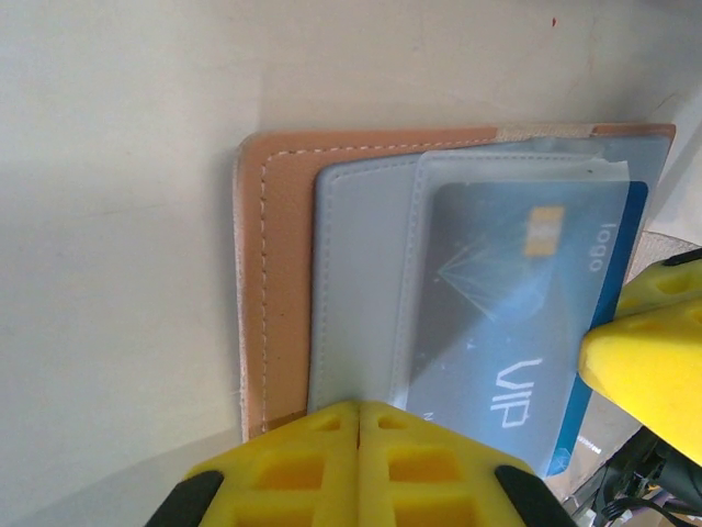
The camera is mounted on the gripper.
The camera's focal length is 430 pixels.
For this photo, is the spot at column 494, row 493 or the spot at column 682, row 54 closer to the camera?
Answer: The spot at column 494, row 493.
Measure how far the spot at column 92, row 493 and the spot at column 80, row 424 are from each other.
Answer: Approx. 1.4 cm.
Depth to the spot at column 280, row 153, please.
Answer: Approx. 6.4 cm.
The spot at column 434, row 438 — depth?
Answer: Approx. 7.2 cm.
Estimate depth: the spot at column 80, row 424.
Answer: Approx. 6.4 cm.
the depth at the spot at column 92, row 493?
Answer: Approx. 6.9 cm.
If you stretched a string from the spot at column 494, row 493 straight to the spot at column 344, row 439, how long would it be?
Answer: Approx. 2.6 cm.
